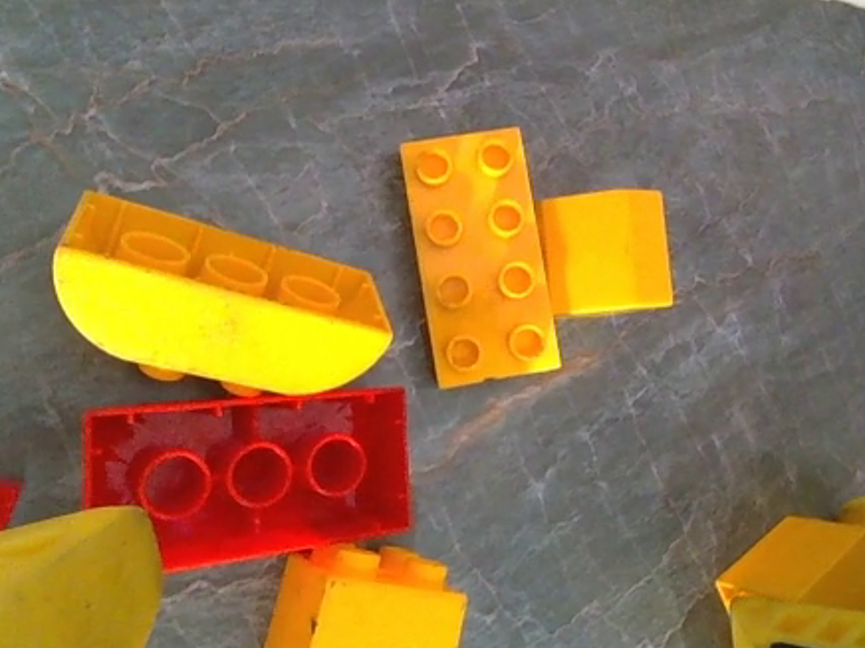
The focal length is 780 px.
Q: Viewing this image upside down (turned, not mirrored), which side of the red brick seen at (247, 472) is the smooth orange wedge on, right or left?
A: Left.
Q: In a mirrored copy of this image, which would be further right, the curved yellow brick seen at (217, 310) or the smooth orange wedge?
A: The curved yellow brick.
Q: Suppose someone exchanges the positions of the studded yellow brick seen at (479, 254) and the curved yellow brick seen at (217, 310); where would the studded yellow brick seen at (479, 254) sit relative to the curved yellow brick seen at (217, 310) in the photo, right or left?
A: Left.
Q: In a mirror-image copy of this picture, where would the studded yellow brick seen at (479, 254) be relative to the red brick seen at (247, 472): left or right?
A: Left.
